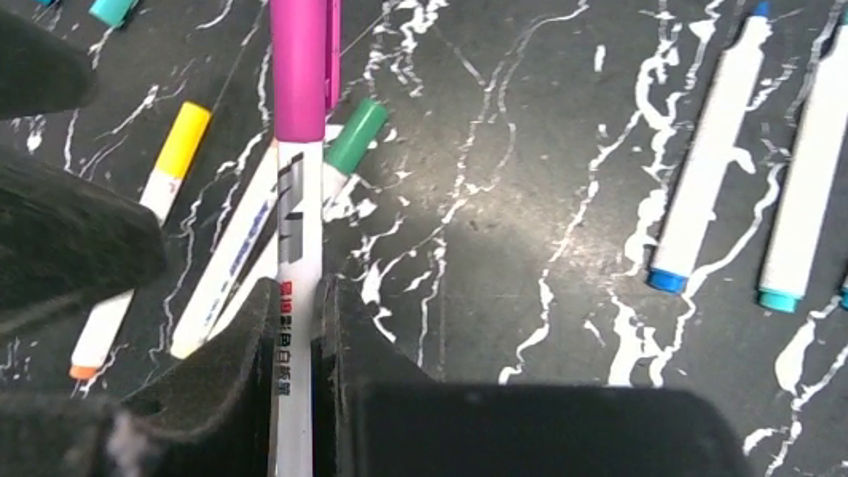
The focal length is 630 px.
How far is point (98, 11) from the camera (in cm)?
25.7
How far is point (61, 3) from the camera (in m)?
0.27
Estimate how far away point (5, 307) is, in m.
0.09
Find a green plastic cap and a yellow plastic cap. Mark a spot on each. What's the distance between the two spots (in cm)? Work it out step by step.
Green plastic cap: pixel (346, 152), depth ≈ 24.3 cm
Yellow plastic cap: pixel (190, 123), depth ≈ 25.4 cm
Offset across the image ≈ 6.4 cm
Depth offset = 25.4 - 24.3 = 1.1 cm
Total distance = √(offset across the image² + depth offset²) = √(6.4² + 1.1²) = 6.5 cm
